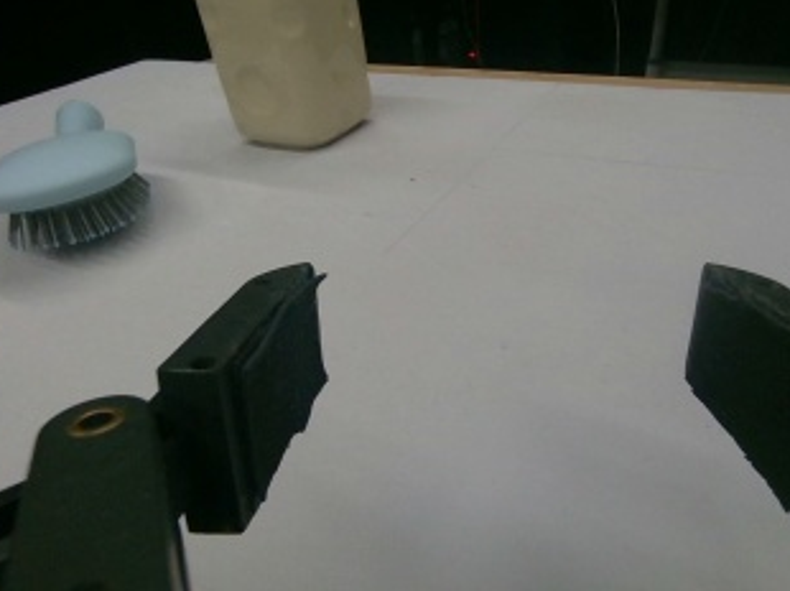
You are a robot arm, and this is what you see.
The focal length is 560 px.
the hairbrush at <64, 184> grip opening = 6 centimetres.
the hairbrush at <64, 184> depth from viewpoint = 25 centimetres.
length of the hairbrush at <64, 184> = 8 centimetres.
